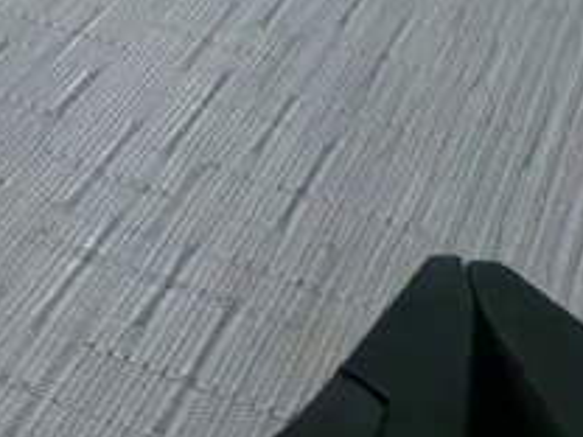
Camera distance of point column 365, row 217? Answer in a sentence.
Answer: I'd say 22.5 centimetres.
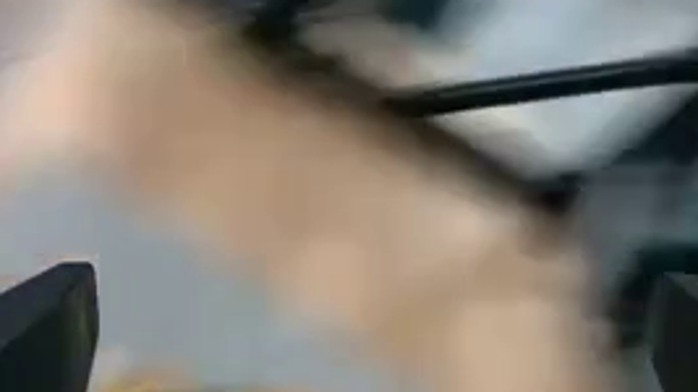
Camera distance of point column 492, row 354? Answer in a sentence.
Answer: I'd say 66.6 centimetres.
